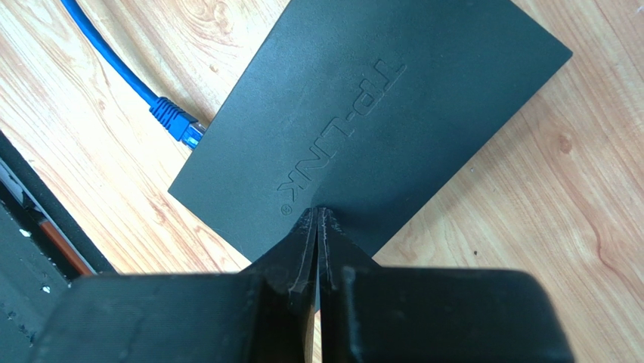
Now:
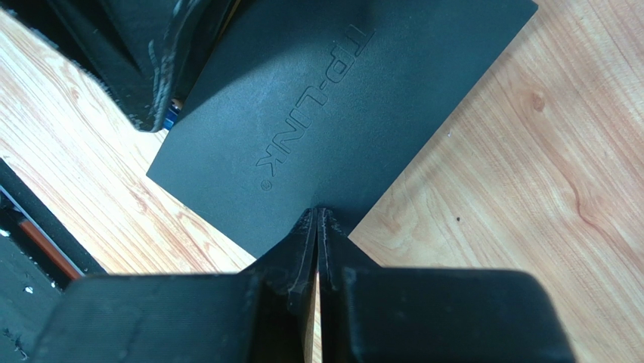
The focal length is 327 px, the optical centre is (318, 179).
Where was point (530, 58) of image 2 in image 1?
[560, 100]
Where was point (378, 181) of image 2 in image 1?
[400, 215]
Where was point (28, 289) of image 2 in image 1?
[45, 288]
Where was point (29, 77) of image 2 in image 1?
[58, 85]
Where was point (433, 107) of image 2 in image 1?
[460, 146]
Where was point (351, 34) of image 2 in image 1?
[383, 70]
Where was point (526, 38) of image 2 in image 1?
[557, 80]
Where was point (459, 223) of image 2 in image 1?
[476, 257]
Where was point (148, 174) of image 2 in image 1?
[170, 190]
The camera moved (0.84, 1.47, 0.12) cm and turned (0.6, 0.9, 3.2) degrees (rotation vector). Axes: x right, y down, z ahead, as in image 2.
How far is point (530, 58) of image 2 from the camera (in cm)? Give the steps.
Same point in image 1: (560, 100)
Lens distortion: small
Corrected for the turn = (560, 100) rotated by (-0.6, -0.9, -3.2) degrees = (547, 91)
Parallax in y = 91 - 58 = 33 px
Pixels from centre = 91 - 179 = -88 px
Depth = (focal length * move down - pixels from centre * move ahead) / parallax = (327 * 1.47 - (-88) * 0.12) / 33 = (480.69 - (-10.56)) / 33 = 491.25 / 33 = 14.9 cm
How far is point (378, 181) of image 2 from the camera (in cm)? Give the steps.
Same point in image 1: (400, 215)
Lens distortion: small
Corrected for the turn = (400, 215) rotated by (-0.6, -0.9, -3.2) degrees = (397, 214)
Parallax in y = 214 - 181 = 33 px
Pixels from centre = 214 - 179 = 35 px
Depth = (focal length * move down - pixels from centre * move ahead) / parallax = (327 * 1.47 - 35 * 0.12) / 33 = (480.69 - 4.2) / 33 = 476.49 / 33 = 14.4 cm
